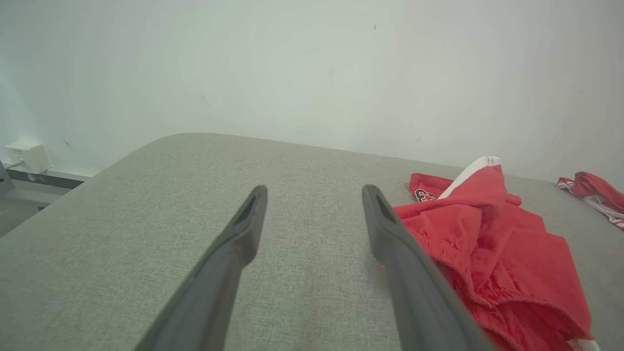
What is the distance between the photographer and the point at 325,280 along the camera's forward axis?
21.3 cm

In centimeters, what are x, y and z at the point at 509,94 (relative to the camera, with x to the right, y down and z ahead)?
(50.3, -22.8, 57.7)

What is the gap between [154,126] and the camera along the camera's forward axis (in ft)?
2.132

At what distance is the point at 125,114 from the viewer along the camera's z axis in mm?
638

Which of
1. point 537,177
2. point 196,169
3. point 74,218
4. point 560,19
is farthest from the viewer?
point 537,177

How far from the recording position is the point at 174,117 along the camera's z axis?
63.6 centimetres

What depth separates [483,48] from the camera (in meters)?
0.533

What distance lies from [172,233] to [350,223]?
191 millimetres

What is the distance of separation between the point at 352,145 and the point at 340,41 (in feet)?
0.837

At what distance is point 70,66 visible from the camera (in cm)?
58.1

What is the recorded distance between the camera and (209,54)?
56.3 cm

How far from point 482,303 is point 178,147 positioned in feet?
1.526

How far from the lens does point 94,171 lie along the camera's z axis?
72.4 cm

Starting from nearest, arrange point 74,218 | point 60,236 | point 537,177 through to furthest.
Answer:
point 60,236, point 74,218, point 537,177

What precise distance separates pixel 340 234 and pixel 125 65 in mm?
700

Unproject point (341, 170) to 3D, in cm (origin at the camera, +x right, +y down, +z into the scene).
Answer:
(4.9, -2.3, 38.7)

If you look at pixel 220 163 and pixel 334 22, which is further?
pixel 334 22

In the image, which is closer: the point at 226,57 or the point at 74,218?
the point at 74,218

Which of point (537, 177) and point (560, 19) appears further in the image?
point (537, 177)

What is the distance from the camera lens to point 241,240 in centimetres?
8.0

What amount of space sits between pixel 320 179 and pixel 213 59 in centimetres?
44.7

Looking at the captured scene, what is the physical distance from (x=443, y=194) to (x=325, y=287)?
0.640 feet

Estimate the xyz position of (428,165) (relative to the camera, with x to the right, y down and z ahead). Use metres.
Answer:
(0.234, -0.037, 0.470)
